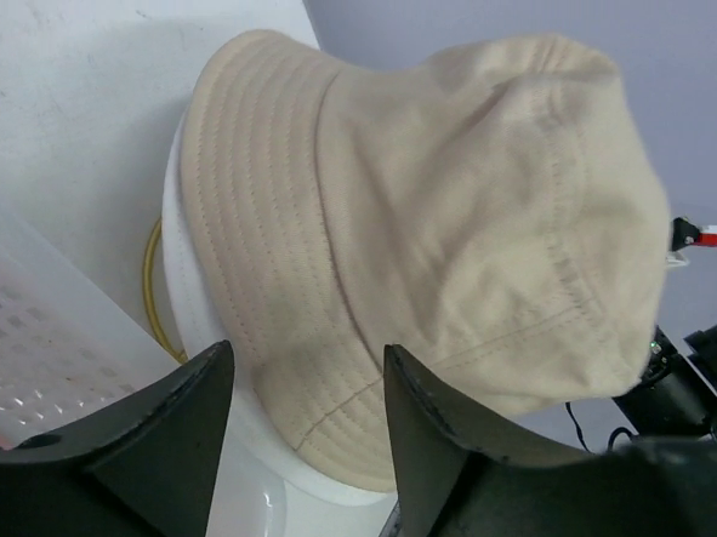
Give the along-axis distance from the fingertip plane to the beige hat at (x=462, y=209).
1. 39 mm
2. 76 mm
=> 1.
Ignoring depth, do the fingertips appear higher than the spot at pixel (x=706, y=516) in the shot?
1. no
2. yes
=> 2.
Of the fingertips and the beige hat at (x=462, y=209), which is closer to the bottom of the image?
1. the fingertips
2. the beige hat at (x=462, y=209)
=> 1.
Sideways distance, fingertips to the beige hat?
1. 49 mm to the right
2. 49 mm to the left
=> 1.
